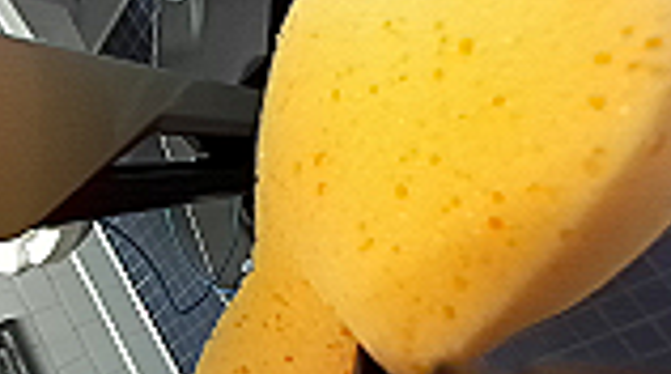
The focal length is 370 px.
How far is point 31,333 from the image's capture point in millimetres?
875

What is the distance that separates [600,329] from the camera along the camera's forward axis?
0.605m

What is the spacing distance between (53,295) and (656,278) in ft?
4.181

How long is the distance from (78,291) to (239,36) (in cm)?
86.0

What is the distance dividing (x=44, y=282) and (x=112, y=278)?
6.02 inches

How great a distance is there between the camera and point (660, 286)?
0.562 m

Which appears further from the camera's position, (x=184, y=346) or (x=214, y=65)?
(x=184, y=346)

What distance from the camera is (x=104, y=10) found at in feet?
2.575

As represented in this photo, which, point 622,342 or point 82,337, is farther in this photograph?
point 82,337

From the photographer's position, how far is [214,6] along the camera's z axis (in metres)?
0.538

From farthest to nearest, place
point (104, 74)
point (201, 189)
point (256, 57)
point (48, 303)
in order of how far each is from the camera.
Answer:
point (48, 303) > point (256, 57) > point (201, 189) > point (104, 74)

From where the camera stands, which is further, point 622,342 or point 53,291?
point 53,291

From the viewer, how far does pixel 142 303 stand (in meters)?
1.028

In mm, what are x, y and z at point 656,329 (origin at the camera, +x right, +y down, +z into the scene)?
(495, 220, 573)

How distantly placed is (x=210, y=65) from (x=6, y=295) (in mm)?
836

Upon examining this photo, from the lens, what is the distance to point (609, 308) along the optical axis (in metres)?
0.594

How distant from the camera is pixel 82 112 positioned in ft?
0.512

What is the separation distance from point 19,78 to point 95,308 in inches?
40.91

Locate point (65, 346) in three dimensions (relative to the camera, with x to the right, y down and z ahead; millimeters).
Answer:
(-668, 395, 897)

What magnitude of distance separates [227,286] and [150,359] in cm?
64.4

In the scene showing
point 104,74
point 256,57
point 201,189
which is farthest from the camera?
point 256,57

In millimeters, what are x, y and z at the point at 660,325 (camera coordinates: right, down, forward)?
(498, 212, 570)

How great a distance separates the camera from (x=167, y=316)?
991 millimetres
